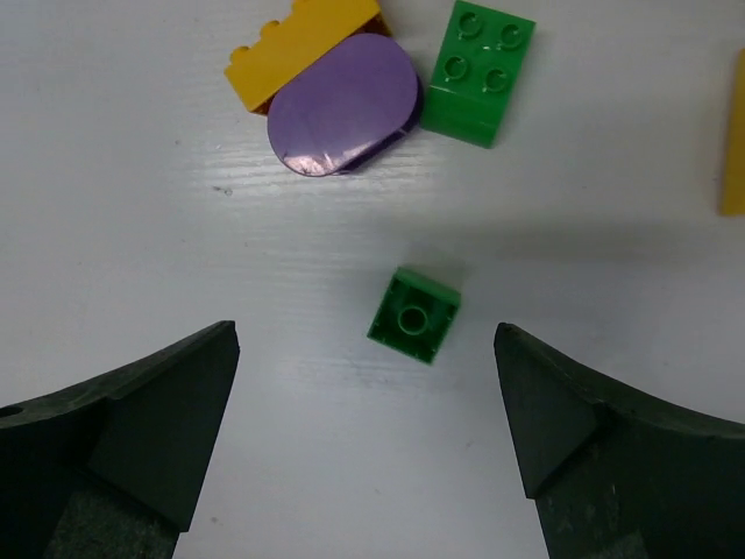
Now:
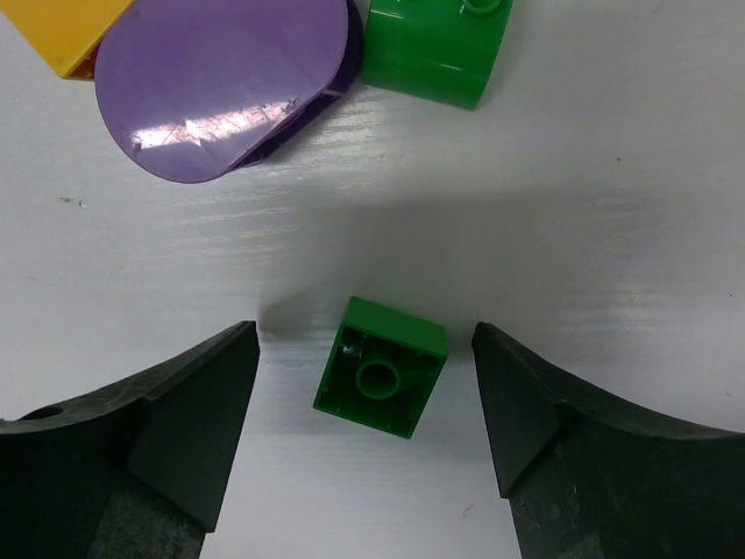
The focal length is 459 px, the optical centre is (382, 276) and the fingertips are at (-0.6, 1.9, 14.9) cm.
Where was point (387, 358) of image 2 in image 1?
[420, 305]
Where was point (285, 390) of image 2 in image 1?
[347, 325]
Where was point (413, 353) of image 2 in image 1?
[438, 301]
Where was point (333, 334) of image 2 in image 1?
[383, 292]
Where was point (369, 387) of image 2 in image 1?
[406, 325]
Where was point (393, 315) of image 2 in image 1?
[426, 279]
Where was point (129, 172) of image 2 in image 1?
[262, 174]
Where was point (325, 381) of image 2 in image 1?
[377, 318]
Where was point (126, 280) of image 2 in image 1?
[248, 247]
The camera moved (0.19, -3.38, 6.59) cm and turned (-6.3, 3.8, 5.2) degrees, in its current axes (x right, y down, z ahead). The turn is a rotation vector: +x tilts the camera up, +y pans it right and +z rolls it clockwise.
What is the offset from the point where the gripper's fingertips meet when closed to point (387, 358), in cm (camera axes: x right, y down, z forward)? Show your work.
In image 1: (420, 305)
Lens distortion: small
Corrected for the turn = (420, 305) rotated by (6.3, -3.8, -5.2) degrees = (390, 252)
Disparity in y = 252 - 358 = -106 px
Pixels from centre = 252 - 276 = -24 px
Depth = (focal length · move down - pixels from centre · move ahead) / disparity = (459 · (-3.38) - (-24) · 6.59) / (-106) = (-1551.42 - (-158.16)) / (-106) = -1393.26 / (-106) = 13.1 cm
Right of the camera = (x - centre x) · depth / focal length = (387 - 382) · 13.1 / 459 = 0.1 cm
Down from the camera = (y - centre y) · depth / focal length = (358 - 276) · 13.1 / 459 = 2.3 cm
Offset = (right, down, depth) - fingertips = (0.1, 2.3, 13.1) - (-0.6, 1.9, 14.9) = (0.7, 0.4, -1.8) cm
Between the fingers? maybe
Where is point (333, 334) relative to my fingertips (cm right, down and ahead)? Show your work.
In image 1: (383, 292)
Lens distortion: small
Corrected for the turn = (383, 292) rotated by (6.3, -3.8, -5.2) degrees = (352, 243)
Disparity in y = 243 - 334 = -91 px
Pixels from centre = 243 - 276 = -33 px
Depth = (focal length · move down - pixels from centre · move ahead) / disparity = (459 · (-3.38) - (-33) · 6.59) / (-91) = (-1551.42 - (-217.47)) / (-91) = -1333.95 / (-91) = 14.7 cm
Right of the camera = (x - centre x) · depth / focal length = (333 - 382) · 14.7 / 459 = -1.6 cm
Down from the camera = (y - centre y) · depth / focal length = (334 - 276) · 14.7 / 459 = 1.9 cm
Offset = (right, down, depth) - fingertips = (-1.6, 1.9, 14.7) - (-0.6, 1.9, 14.9) = (-1.0, 0.0, -0.2) cm
Between the fingers? yes
